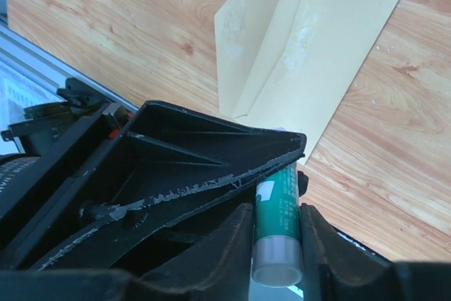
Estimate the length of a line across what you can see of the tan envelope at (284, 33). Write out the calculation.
True span ≈ 15.6 cm
Edge pixels: (227, 0), (356, 75)
Span in the image = √((356 − 227)² + (75 − 0)²) = 149 px
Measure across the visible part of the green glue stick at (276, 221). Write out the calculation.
True span ≈ 4.8 cm
Edge pixels: (276, 173), (276, 287)
Span in the image = 287 − 173 = 114 px
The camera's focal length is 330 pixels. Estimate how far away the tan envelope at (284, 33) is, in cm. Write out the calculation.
Depth = focal length × true span ÷ span in the image = 330 × 15.6 ÷ 149 = 34.6 cm
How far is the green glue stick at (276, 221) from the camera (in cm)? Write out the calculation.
Depth = focal length × true span ÷ span in the image = 330 × 4.8 ÷ 114 = 13.9 cm
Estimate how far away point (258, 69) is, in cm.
39.1
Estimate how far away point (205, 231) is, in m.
0.16
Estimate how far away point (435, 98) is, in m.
0.33
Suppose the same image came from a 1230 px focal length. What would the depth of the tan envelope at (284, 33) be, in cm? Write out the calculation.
Depth = focal length × true span ÷ span in the image = 1230 × 15.6 ÷ 149 = 128.8 cm
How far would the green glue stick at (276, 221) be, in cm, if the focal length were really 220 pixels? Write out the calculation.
Depth = focal length × true span ÷ span in the image = 220 × 4.8 ÷ 114 = 9.3 cm
